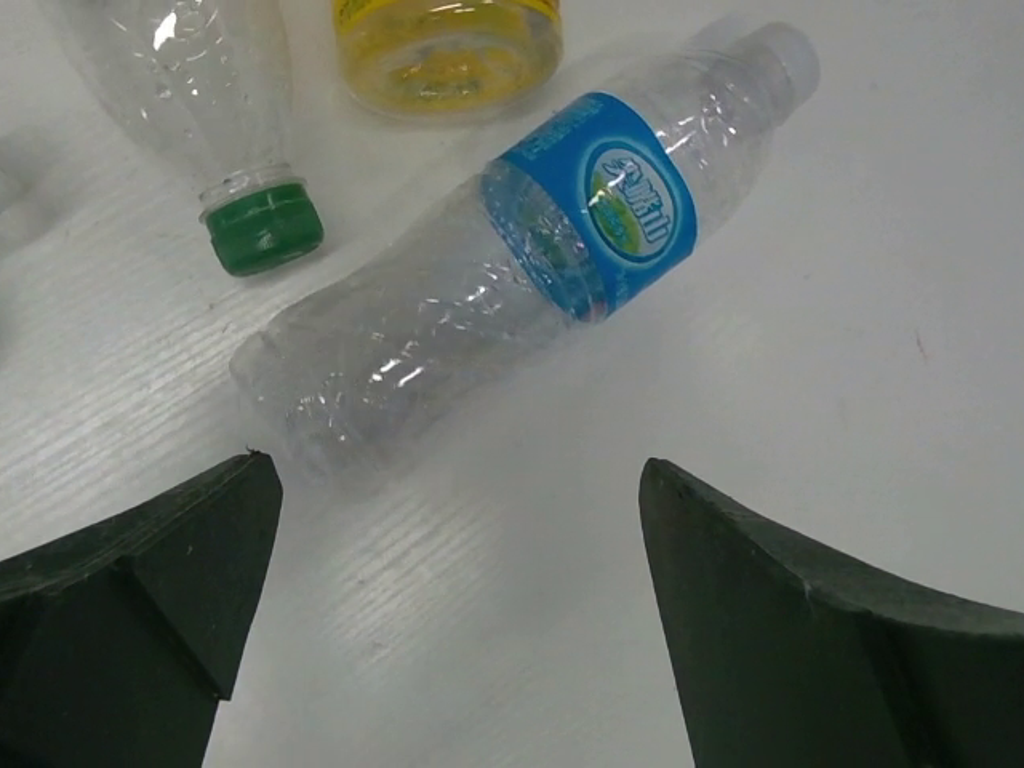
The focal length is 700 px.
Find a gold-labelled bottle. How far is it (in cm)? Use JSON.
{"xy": [442, 56], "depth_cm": 20.1}
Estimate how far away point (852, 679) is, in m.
0.063
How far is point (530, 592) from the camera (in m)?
0.266
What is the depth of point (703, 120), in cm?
21.6
